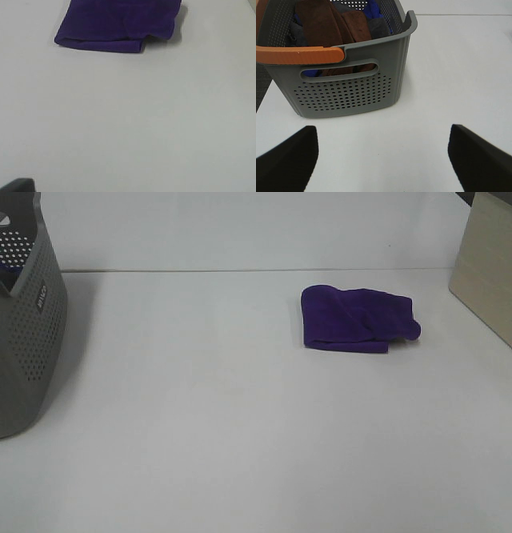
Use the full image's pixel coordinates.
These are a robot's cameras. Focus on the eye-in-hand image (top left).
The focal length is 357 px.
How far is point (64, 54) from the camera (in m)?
0.523
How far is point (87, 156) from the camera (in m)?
0.408
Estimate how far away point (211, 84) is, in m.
0.481
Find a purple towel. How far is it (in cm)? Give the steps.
Pixel: (119, 14)
Edges: (66, 12), (174, 23)
Span in the image = √((174 - 66)² + (23 - 12)²) = 109 px
Physical span ≈ 16.7 cm
Distance from the camera = focal length · physical span / span in the image = 357 · 16.7 / 109 = 54.7 cm
